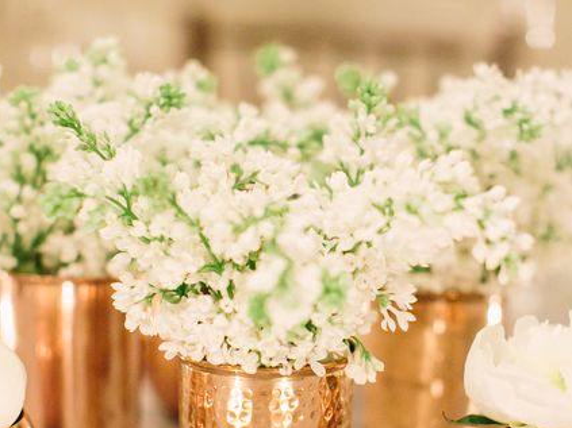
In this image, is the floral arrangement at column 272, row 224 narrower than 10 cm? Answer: no
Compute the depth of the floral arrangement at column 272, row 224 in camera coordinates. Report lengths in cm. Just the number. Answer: 61.7
